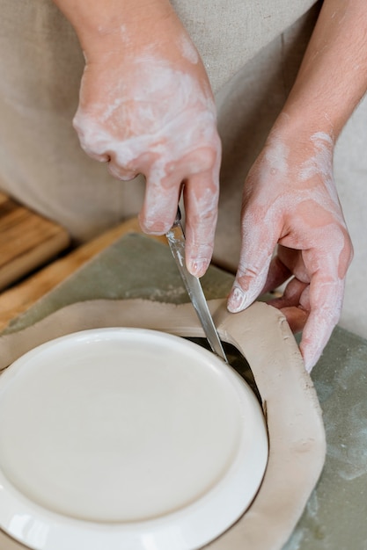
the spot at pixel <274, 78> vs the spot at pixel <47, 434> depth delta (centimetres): 14.7
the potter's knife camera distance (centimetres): 63.0
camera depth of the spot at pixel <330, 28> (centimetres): 66.0
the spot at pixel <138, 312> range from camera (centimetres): 69.1
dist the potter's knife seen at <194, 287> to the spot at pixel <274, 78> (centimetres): 19.6
